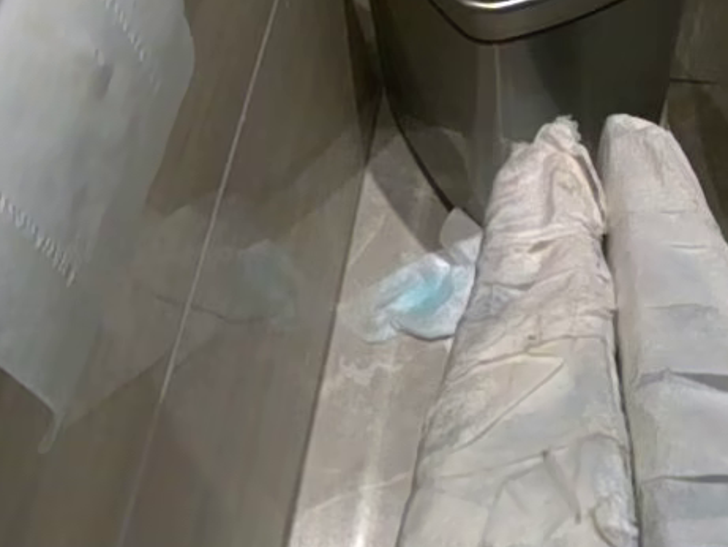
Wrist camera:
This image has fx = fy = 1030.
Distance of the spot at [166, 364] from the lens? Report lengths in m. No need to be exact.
Approximately 0.54m.

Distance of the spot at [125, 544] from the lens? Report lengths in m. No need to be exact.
Approximately 0.52m.

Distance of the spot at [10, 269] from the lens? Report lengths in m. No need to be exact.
Approximately 0.21m.

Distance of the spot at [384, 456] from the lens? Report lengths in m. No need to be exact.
Approximately 0.80m.

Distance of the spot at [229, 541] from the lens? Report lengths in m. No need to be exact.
Approximately 0.66m.

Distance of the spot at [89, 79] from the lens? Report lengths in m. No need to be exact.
Approximately 0.23m.

